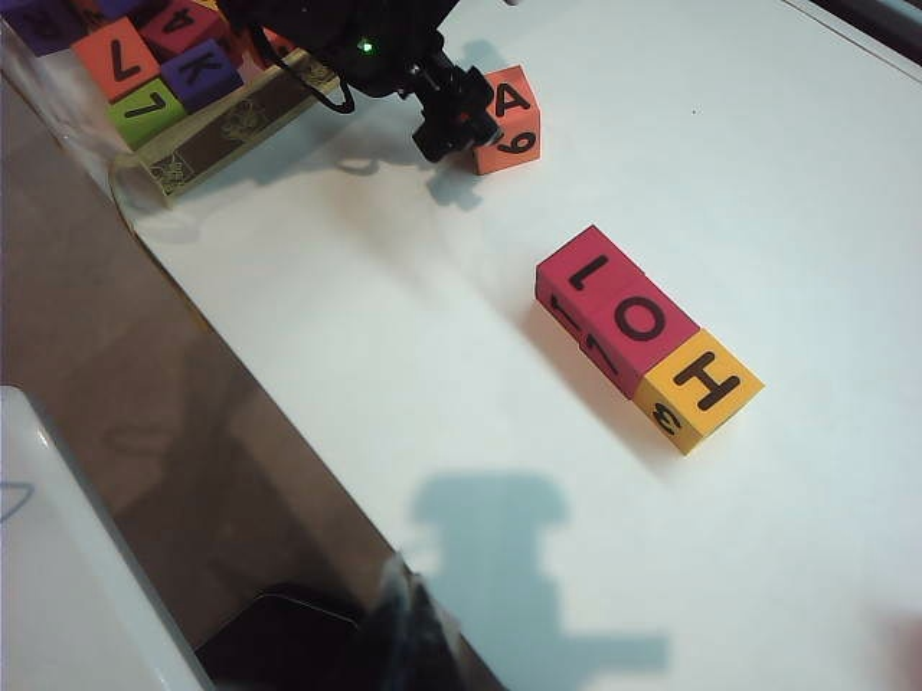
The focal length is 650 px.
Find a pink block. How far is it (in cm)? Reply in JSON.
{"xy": [638, 327], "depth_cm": 39.2}
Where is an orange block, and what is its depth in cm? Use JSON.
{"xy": [516, 111], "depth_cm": 48.3}
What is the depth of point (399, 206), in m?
0.52
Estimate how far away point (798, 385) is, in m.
0.44
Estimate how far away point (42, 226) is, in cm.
149.6
